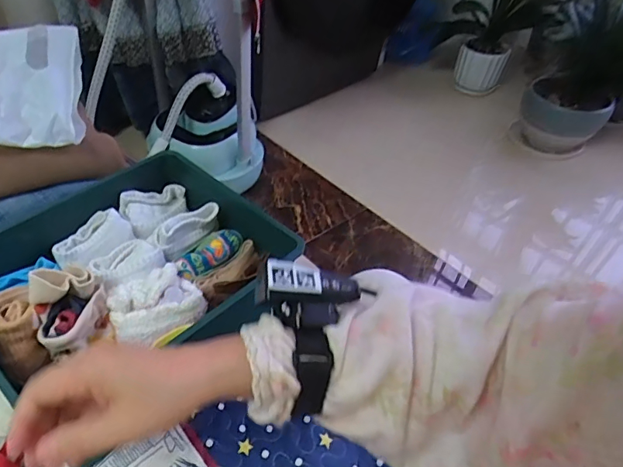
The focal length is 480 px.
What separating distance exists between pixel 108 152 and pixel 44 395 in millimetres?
460

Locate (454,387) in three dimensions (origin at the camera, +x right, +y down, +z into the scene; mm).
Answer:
(92, 101, 322)

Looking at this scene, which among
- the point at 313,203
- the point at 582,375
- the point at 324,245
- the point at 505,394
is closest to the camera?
the point at 582,375

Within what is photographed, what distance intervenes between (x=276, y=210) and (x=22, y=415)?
3.765 ft

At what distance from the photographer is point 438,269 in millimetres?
1314

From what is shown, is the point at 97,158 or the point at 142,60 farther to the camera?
the point at 142,60

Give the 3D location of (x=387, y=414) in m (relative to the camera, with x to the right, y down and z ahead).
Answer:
(0.050, 0.122, 0.323)

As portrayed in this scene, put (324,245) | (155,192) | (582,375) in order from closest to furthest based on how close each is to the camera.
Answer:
(582,375)
(155,192)
(324,245)

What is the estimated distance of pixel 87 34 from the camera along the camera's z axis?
4.508 ft

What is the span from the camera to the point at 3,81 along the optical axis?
1.878 ft

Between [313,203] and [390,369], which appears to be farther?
[313,203]

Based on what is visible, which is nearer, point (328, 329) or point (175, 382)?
point (175, 382)

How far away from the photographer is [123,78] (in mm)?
1401

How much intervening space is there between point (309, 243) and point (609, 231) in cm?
187.0

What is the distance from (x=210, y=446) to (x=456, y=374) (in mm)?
251

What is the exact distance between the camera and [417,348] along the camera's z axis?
32.8 centimetres

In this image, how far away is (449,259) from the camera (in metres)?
2.77

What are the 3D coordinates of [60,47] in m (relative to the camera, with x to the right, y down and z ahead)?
(-0.333, -0.245, 0.615)

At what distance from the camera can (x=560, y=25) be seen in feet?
6.07

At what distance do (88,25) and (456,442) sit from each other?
4.740ft

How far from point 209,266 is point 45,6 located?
116.2 centimetres

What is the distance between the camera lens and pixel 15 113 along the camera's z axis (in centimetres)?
57.8

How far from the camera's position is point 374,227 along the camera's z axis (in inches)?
54.04
